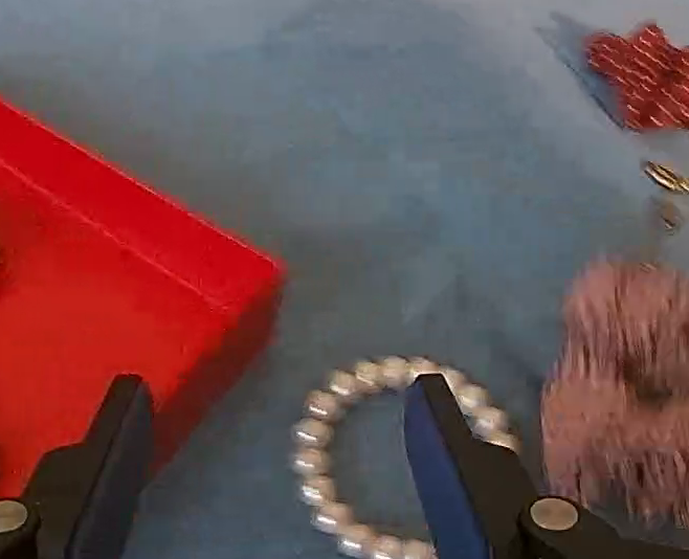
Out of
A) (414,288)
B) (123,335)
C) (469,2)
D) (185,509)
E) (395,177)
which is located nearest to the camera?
(185,509)

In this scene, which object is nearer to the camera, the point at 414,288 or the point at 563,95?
the point at 414,288

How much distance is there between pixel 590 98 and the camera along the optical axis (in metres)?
0.327

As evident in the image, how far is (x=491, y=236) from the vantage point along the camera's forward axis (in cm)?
25.0

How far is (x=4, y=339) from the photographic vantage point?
18.4cm

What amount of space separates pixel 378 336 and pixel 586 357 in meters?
0.068

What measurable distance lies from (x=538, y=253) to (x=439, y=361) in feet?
0.227

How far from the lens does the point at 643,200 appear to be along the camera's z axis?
280 millimetres

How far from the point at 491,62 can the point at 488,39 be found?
0.026 meters

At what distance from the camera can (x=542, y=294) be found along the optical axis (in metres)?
0.235

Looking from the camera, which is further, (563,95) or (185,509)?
(563,95)

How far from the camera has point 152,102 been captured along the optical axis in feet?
0.894

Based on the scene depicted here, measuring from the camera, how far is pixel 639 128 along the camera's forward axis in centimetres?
31.2

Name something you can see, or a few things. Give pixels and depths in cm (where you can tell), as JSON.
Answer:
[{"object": "red tray", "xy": [182, 246], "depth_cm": 19.8}, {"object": "red patterned scrunchie", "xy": [665, 79], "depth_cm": 30.7}, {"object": "blue cloth", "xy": [288, 70], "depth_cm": 30.0}, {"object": "white pearl bracelet", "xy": [373, 467]}]

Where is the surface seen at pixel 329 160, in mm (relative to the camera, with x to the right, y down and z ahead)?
(-6, -49, 263)

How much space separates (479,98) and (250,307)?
19.3cm

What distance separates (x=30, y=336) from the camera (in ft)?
0.612

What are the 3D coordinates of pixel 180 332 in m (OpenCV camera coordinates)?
(-0.052, 0.017, 0.199)
